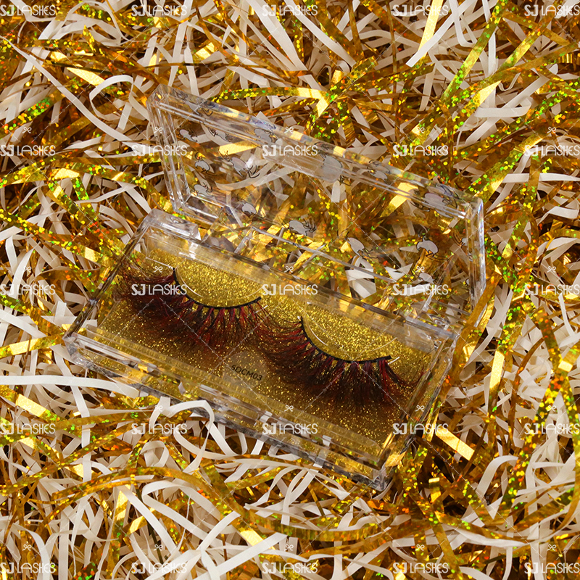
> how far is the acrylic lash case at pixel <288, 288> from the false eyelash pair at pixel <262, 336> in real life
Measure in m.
0.018
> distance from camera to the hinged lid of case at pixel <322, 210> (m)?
0.285
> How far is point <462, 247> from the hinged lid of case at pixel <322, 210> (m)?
0.044
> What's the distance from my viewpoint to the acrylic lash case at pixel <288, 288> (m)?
0.297
